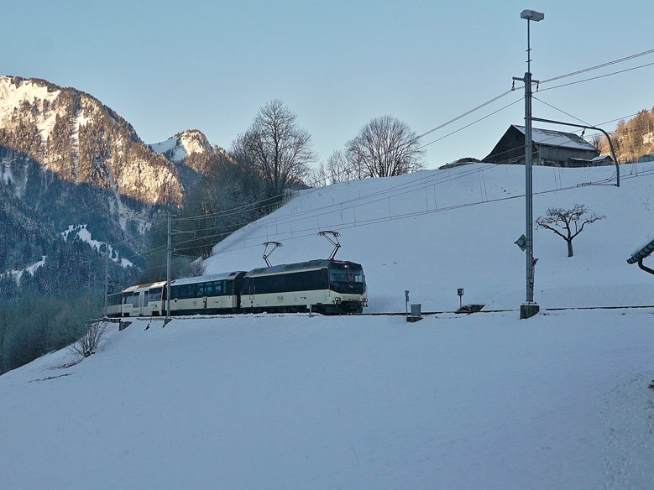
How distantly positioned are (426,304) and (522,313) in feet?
50.0

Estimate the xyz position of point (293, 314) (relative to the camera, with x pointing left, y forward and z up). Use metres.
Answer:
(1.86, 33.31, -3.76)

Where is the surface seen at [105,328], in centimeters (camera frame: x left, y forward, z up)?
(1692, 4601, -637)

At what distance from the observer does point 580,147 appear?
79.0 meters

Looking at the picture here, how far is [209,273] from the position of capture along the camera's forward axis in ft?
198

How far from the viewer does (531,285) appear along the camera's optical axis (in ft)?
77.8

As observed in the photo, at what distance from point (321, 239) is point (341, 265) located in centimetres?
2721

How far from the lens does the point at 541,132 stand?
81.2 meters

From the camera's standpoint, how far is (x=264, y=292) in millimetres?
37230

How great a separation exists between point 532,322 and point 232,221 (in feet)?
192

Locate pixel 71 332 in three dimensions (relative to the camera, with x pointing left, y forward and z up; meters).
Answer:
(23.95, 56.39, -8.23)

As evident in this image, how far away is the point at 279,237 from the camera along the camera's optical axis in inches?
2677

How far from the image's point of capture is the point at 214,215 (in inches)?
2978

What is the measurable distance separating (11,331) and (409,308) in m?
59.4

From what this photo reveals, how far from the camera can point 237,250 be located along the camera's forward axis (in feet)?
218

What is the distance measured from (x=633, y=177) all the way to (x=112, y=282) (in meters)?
55.5

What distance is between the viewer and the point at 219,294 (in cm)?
4071
